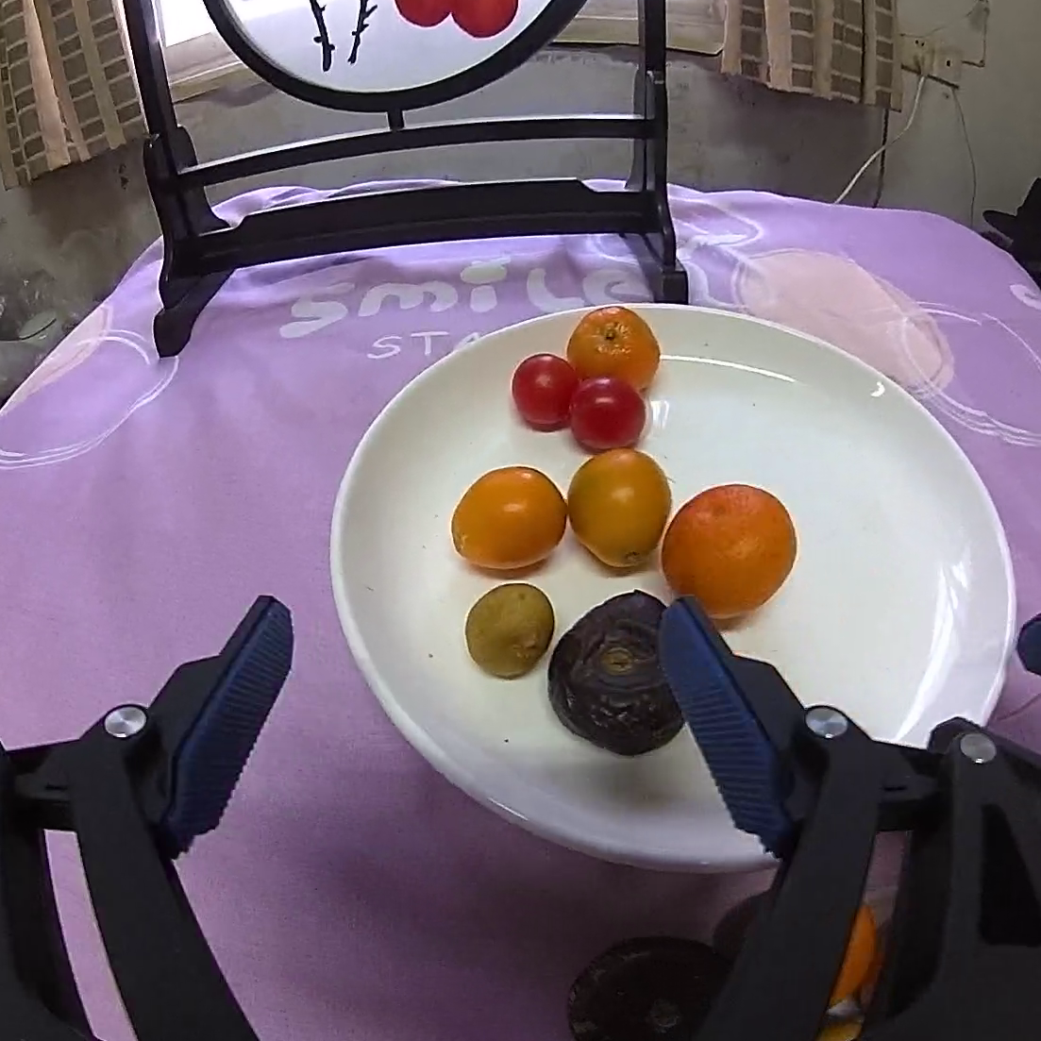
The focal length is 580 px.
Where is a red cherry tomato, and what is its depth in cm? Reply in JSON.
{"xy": [606, 416], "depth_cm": 23.1}
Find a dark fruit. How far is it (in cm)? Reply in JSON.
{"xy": [606, 684], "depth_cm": 14.5}
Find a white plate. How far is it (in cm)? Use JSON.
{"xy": [889, 625], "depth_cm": 16.4}
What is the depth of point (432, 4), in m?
0.270
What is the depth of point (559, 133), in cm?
33.4
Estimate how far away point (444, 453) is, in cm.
24.1
